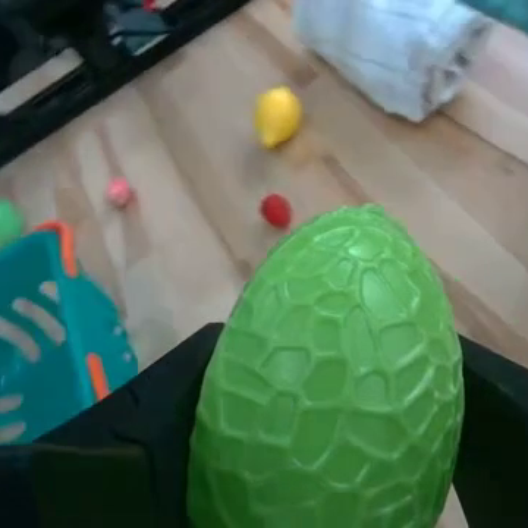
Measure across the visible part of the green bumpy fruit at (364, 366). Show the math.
Physical size ≈ 4.1 cm
Endpoints: (209, 366), (461, 366)
Size in pixels = 461 - 209 = 252 px
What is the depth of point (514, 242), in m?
0.320
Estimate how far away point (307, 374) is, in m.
0.069
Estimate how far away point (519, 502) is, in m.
0.069
